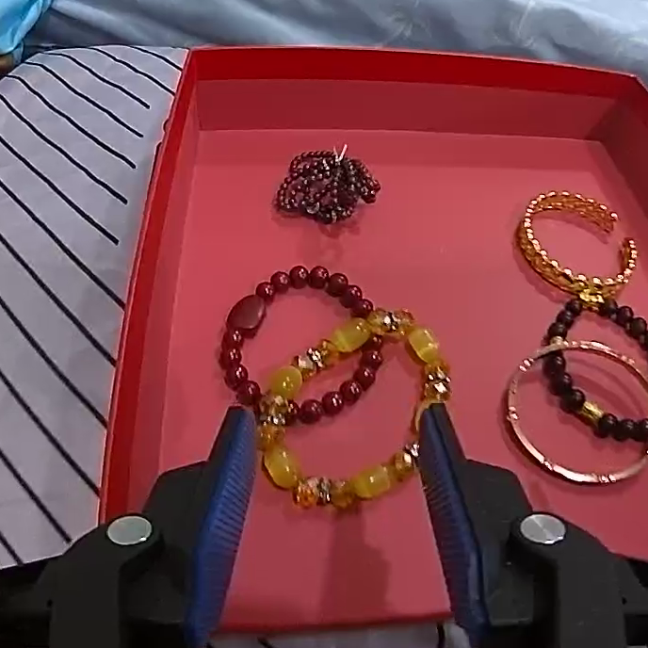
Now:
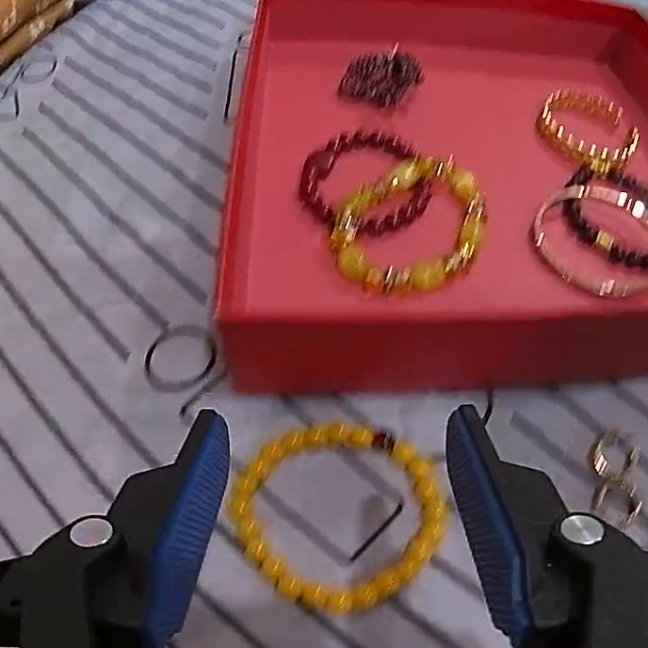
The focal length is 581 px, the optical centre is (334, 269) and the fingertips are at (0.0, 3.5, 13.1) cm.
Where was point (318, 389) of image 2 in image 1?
[241, 625]
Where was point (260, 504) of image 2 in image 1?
out of view
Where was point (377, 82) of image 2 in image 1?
[321, 194]
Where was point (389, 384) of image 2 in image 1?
[323, 620]
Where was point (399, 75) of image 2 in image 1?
[348, 188]
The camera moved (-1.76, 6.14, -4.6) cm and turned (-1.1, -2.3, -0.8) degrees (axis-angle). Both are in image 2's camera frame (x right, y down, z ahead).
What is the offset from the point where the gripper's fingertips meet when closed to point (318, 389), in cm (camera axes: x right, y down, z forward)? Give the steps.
Match in image 1: (241, 625)
Lens distortion: too large to triangulate
Depth by eye ~ 18.6 cm
Right of the camera = (x - centre x) * depth / focal length = (318 - 334) * 18.6 / 581 = -0.5 cm
Down from the camera = (y - centre y) * depth / focal length = (389 - 269) * 18.6 / 581 = 3.8 cm
Offset = (right, down, depth) - fingertips = (-0.5, 3.8, 18.6) - (0.0, 3.5, 13.1) = (-0.5, 0.3, 5.5) cm
Between the fingers? no
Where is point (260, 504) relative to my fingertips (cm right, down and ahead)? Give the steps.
Match in image 1: out of view, so can't triangulate
Depth by eye ~ 16.9 cm
Right of the camera ~ -2.3 cm
Down from the camera ~ 7.3 cm
Offset = (right, down, depth) - fingertips = (-2.3, 7.3, 16.9) - (0.0, 3.5, 13.1) = (-2.3, 3.8, 3.8) cm
Between the fingers? no
